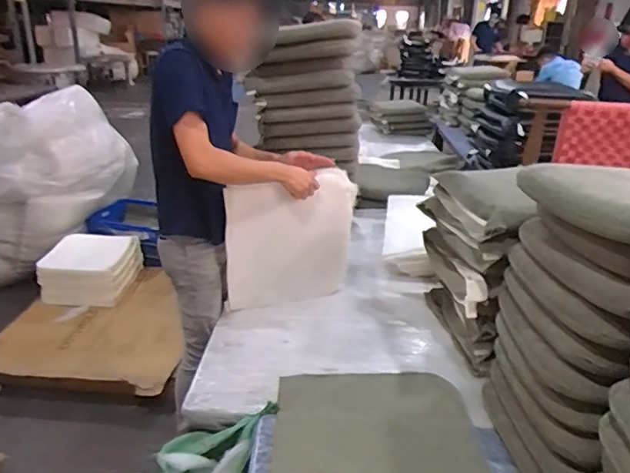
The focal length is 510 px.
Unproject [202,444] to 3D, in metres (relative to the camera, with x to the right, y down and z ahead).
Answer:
(-0.285, 0.527, 1.287)

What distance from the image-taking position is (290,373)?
1450 millimetres

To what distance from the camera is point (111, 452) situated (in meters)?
1.967

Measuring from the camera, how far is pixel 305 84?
216.2 cm

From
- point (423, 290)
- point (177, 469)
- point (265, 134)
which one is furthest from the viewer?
point (265, 134)

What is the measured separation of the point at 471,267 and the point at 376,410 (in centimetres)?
44.8

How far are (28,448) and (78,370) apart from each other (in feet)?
1.361

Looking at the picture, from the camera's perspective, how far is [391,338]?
1.612 m

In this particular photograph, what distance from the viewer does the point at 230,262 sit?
168.3 cm

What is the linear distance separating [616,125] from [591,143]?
106 mm

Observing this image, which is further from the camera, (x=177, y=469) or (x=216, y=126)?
(x=216, y=126)

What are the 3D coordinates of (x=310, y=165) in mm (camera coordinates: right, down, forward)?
(-17, -233, 1684)

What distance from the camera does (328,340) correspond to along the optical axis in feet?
5.231

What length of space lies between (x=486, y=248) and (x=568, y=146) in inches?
45.68

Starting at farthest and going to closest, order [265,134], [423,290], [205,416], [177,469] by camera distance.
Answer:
[265,134] > [423,290] > [205,416] > [177,469]

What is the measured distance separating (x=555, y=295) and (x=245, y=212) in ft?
3.028

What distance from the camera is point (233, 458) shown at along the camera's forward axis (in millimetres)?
1203

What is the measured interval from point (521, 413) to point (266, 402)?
1.928 ft

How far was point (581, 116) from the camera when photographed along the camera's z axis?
2.159 meters

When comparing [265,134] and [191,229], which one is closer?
[191,229]

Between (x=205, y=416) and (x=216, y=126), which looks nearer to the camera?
(x=205, y=416)

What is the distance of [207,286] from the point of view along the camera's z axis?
1.635 meters

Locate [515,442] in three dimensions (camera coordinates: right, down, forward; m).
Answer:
(0.435, 0.449, 1.142)
